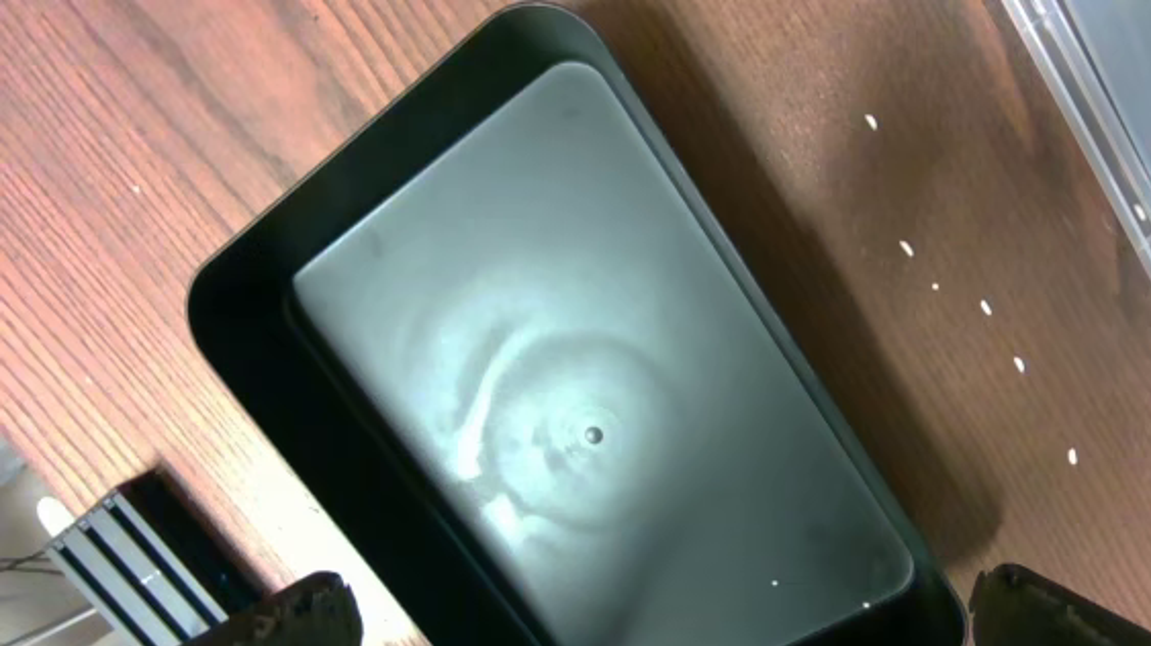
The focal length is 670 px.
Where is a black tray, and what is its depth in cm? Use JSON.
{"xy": [493, 338], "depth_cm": 27.0}
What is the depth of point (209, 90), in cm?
26.4
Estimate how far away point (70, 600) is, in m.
0.346
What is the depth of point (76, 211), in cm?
28.6
